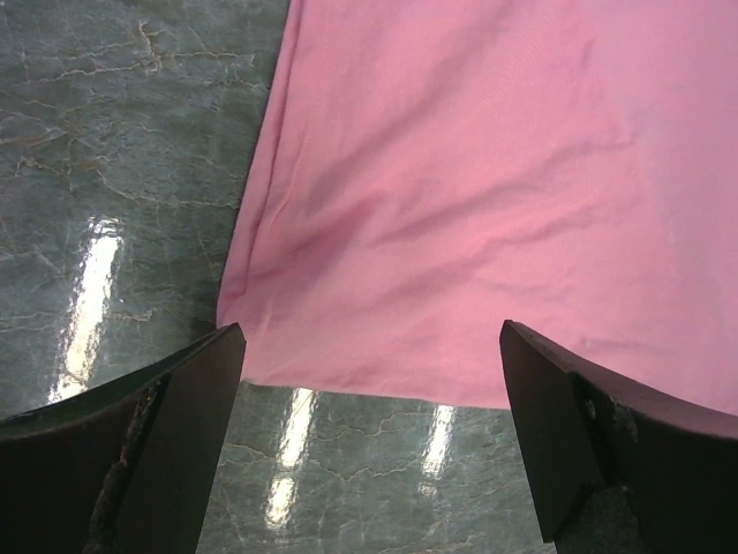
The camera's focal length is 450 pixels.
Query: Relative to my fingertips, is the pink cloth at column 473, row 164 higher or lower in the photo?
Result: Higher.
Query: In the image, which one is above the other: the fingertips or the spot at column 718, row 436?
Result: The fingertips.
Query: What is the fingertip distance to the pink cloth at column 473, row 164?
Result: About 0.164 meters.
